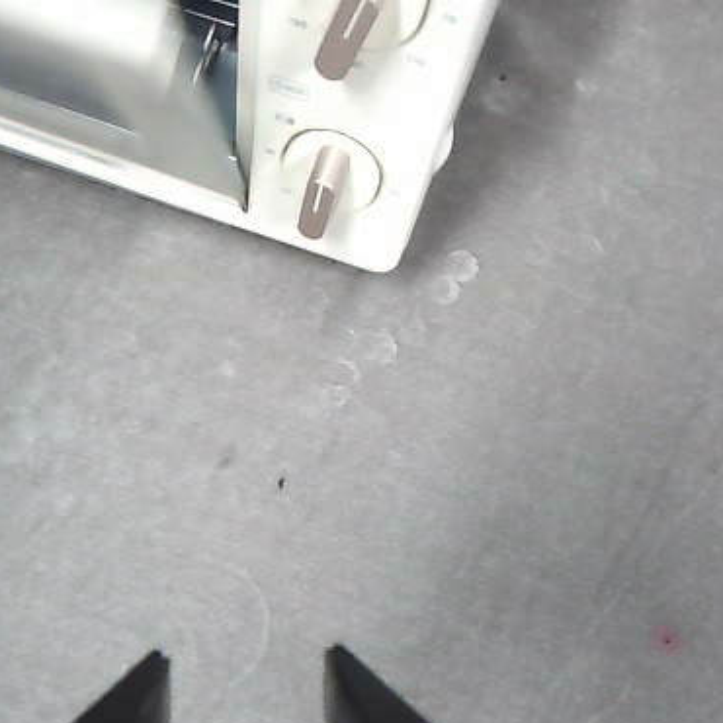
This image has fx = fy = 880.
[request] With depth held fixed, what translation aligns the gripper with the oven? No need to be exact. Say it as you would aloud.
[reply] Two centimetres right, seven centimetres up
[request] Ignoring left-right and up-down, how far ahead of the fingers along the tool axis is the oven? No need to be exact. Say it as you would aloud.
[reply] Twenty-two centimetres
